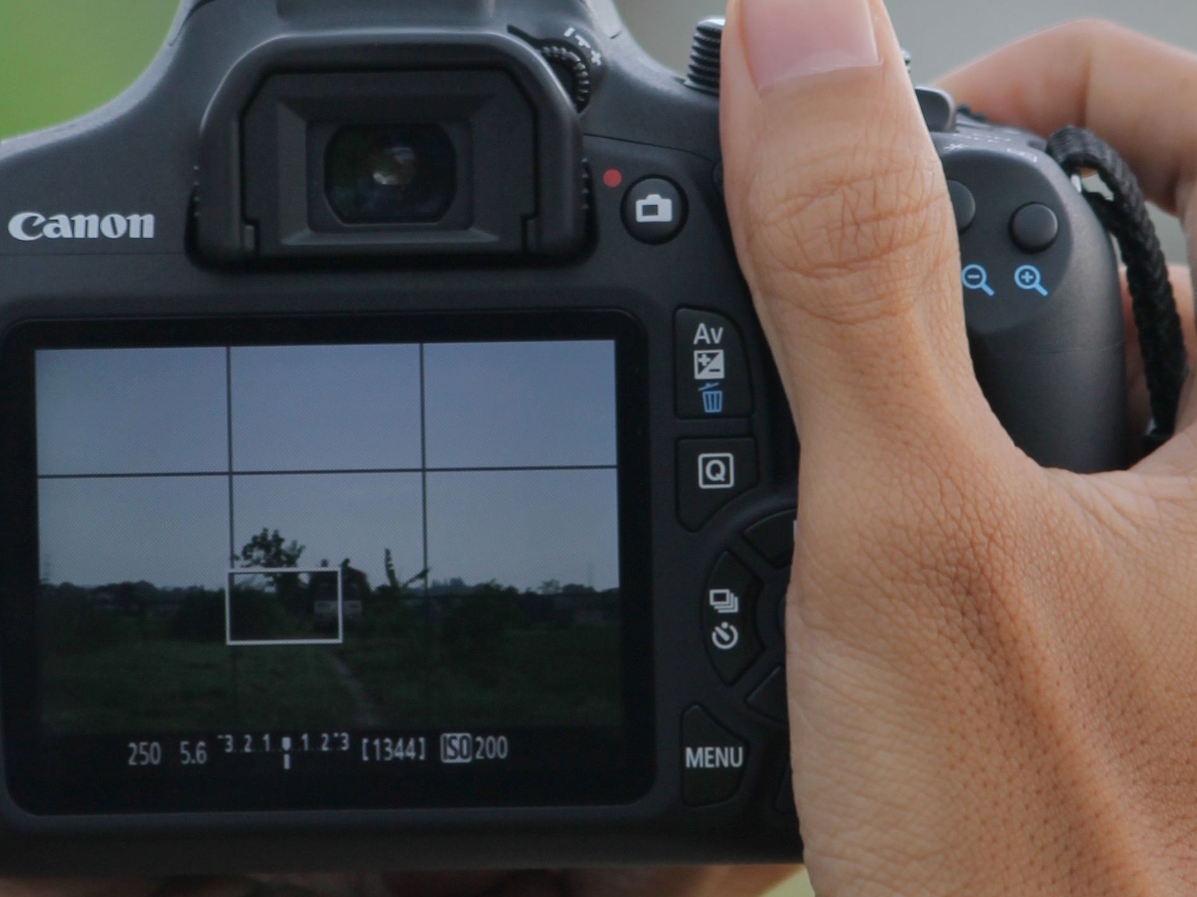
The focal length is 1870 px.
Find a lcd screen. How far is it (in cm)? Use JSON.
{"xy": [330, 553], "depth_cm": 19.4}
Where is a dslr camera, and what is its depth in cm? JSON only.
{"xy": [385, 425], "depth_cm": 19.5}
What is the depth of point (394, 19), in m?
0.200
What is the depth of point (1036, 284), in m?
0.194
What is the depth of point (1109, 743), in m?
0.182
